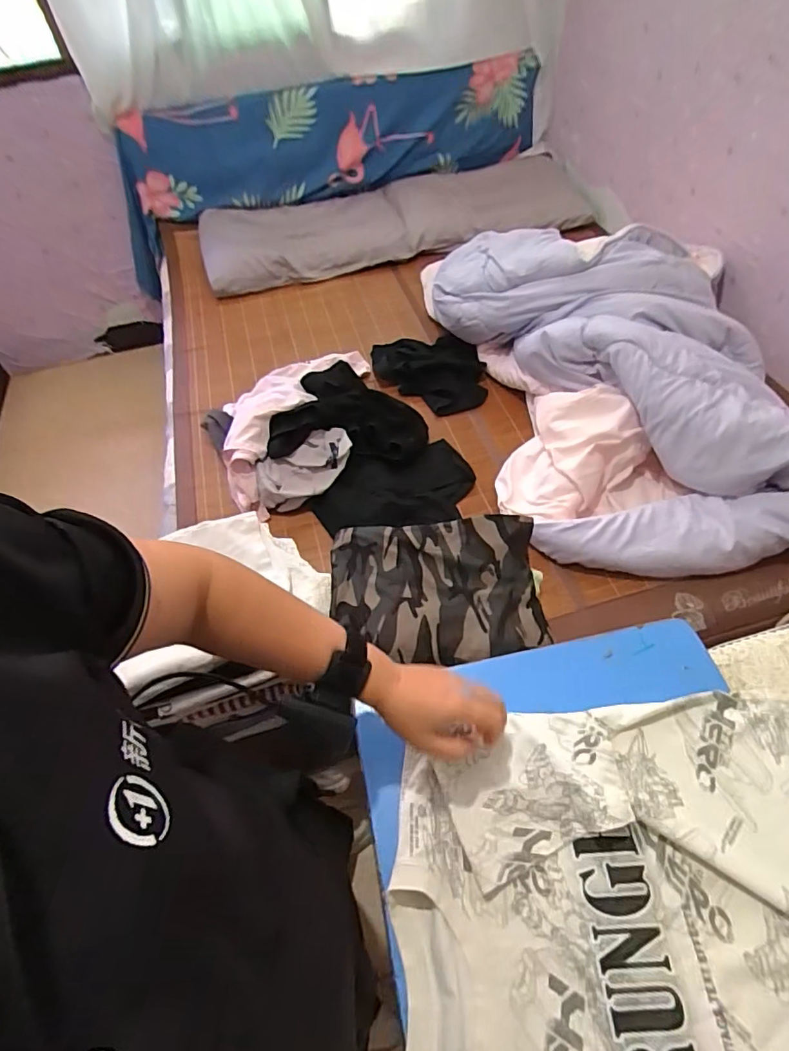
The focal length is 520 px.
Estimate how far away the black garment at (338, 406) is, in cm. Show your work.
Endpoints: (270, 421), (427, 427)
Physical span: about 38.9 cm
Span in the image = sqrt((427 - 270)^2 + (427 - 421)^2) = 157 px
Distance = focal length * physical span / span in the image = 520 * 38.9 / 157 = 128.8 cm
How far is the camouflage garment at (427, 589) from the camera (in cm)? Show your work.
Endpoints: (329, 614), (544, 614)
Physical span: about 34.1 cm
Span in the image = 544 - 329 = 215 px
Distance = focal length * physical span / span in the image = 520 * 34.1 / 215 = 82.5 cm
